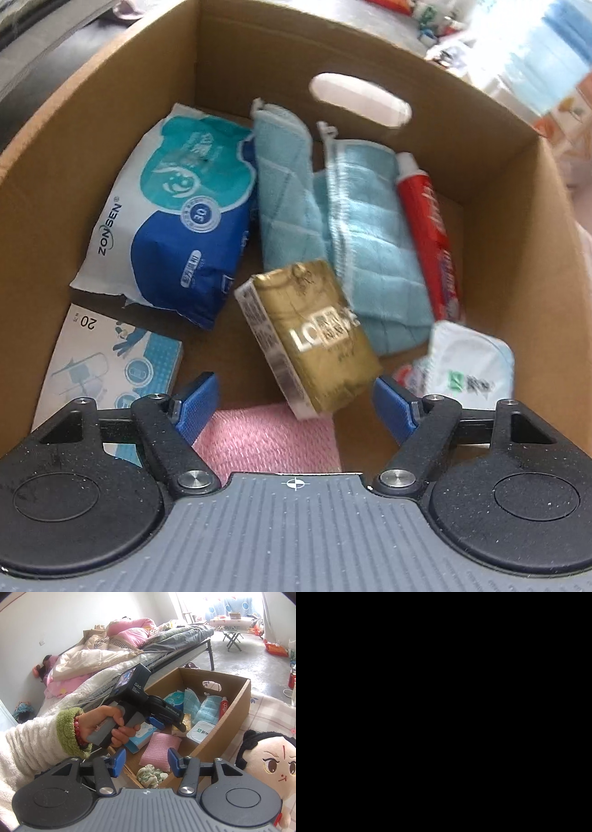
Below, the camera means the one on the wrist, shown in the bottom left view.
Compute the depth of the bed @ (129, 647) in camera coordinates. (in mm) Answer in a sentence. Seen from the camera, the bed @ (129, 647) lies at a depth of 885 mm.
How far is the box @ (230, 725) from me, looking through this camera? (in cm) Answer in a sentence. The z-distance from the camera to the box @ (230, 725) is 25.5 cm.
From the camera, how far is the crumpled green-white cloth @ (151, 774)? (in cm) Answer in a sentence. The crumpled green-white cloth @ (151, 774) has a depth from the camera of 26.1 cm.
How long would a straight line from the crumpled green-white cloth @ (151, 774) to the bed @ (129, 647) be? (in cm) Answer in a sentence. The segment joining the crumpled green-white cloth @ (151, 774) and the bed @ (129, 647) has a length of 88.7 cm.
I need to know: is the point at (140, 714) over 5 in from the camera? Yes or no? yes
